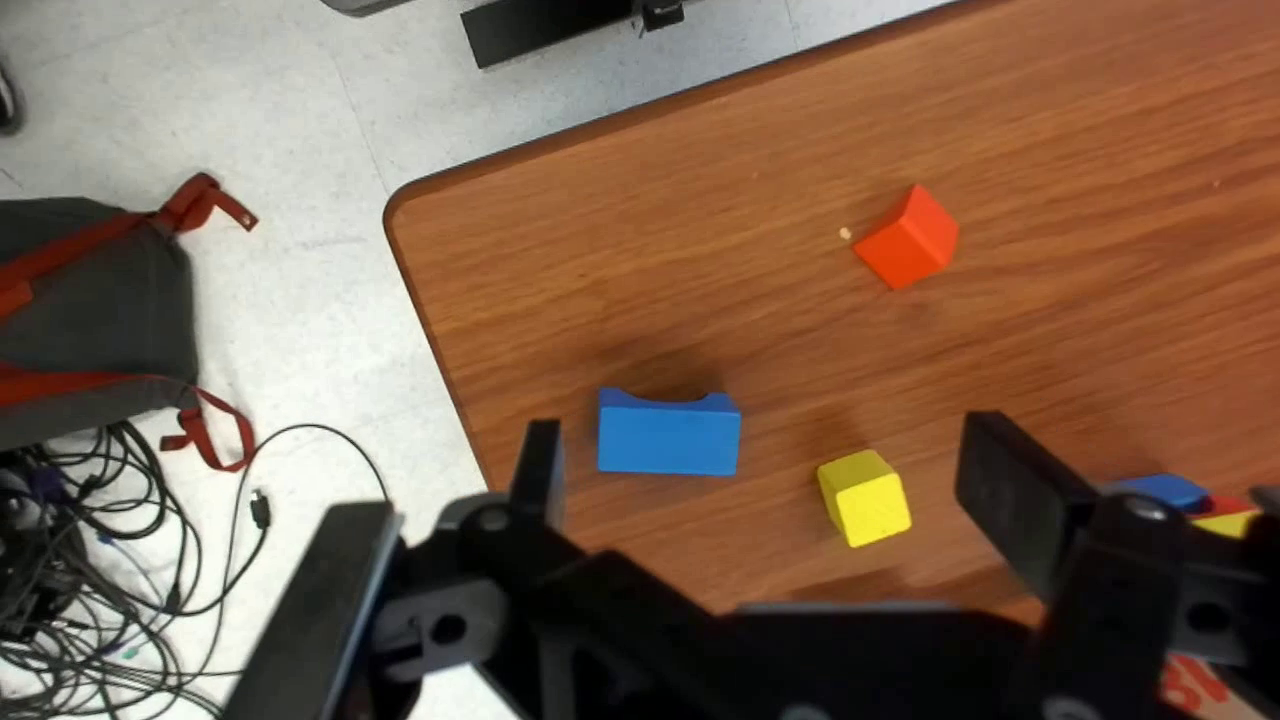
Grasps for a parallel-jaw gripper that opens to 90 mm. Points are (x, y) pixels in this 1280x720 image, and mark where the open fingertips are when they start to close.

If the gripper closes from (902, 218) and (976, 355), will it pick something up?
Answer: No

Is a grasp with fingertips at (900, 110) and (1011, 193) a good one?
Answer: No

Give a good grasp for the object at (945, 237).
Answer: [[862, 199], [942, 276]]

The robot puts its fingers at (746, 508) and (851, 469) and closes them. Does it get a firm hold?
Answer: No

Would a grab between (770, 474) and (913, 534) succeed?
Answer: Yes

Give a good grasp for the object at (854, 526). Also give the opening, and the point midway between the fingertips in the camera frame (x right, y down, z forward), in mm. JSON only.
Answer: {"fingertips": [[800, 505], [906, 468]], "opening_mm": 54, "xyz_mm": [104, 61, 355]}

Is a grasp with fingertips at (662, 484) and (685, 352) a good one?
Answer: Yes

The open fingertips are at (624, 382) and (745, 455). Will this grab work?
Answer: No

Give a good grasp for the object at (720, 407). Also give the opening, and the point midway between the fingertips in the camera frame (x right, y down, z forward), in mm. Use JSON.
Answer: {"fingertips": [[655, 489], [670, 346]], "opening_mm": 71, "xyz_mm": [11, 28, 341]}

